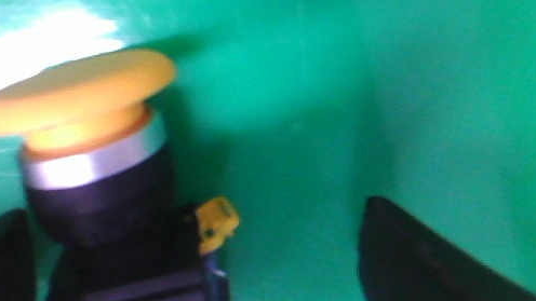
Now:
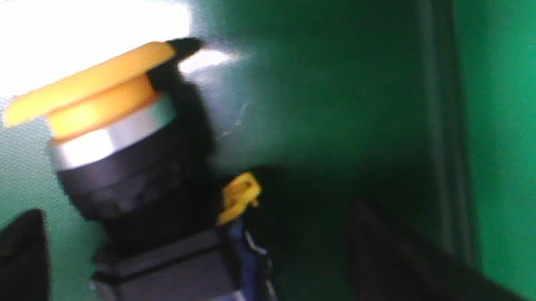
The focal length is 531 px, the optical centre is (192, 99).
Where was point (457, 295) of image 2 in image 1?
on the gripper
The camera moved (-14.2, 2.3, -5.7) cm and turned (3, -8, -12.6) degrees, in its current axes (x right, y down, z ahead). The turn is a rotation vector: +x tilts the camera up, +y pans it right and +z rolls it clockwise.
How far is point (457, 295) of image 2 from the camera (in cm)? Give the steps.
Match in image 1: it moves with the camera, so can't triangulate
Depth by eye ≈ 8.0 cm
